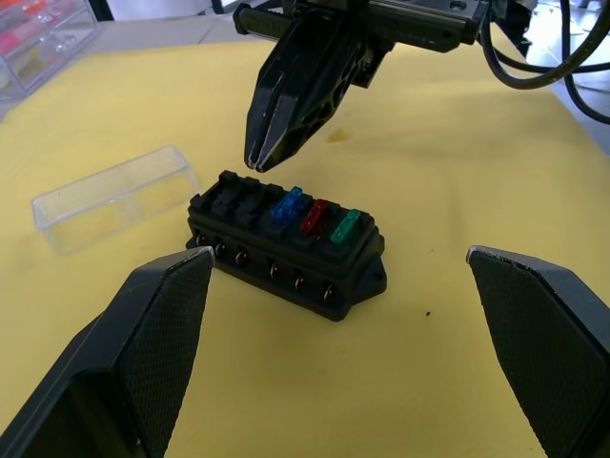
Question: Distance of the fuse box at pixel (285, 243) from the lens?
Answer: 6.1 in

Question: How much distance separates the camera from the surface at (179, 350)?
Answer: 3.0 in

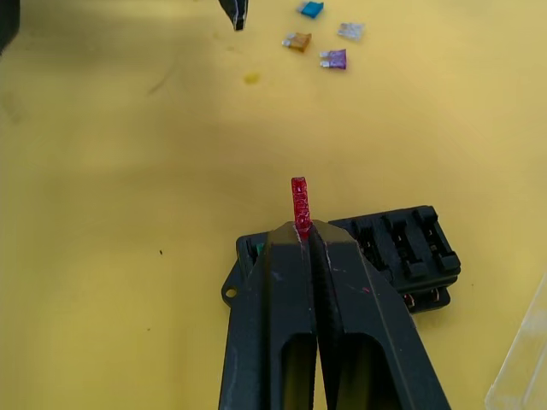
Question: Distance of the red fuse at pixel (297, 201) from the lens?
Answer: 4.0 in

Question: How much distance separates the camera from the surface at (185, 336)?
Answer: 5.8 in

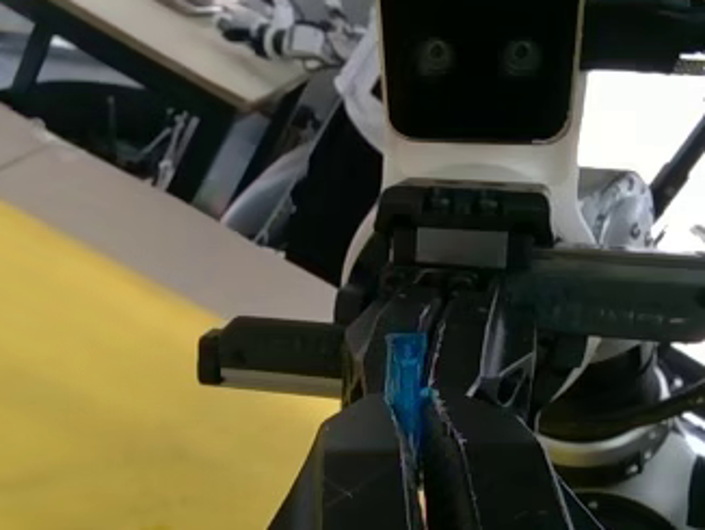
Question: Distance of the surface at (556, 431) from the lens?
Answer: 10.5 in

Question: How much distance separates the camera from the surface at (204, 375)?
Answer: 8.7 in

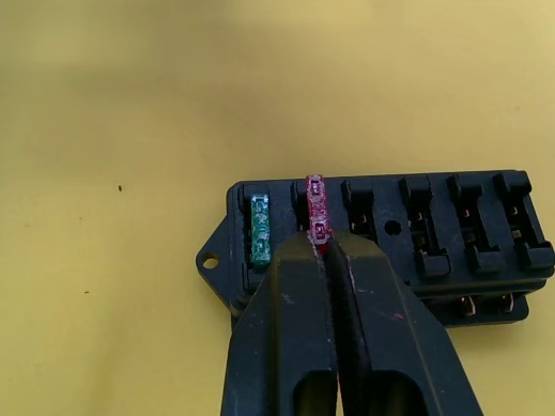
Question: Distance of the surface at (172, 260) from the lens?
Answer: 5.4 in

Question: How much distance separates the camera from the seated green fuse at pixel (259, 227)?
Answer: 4.8 in

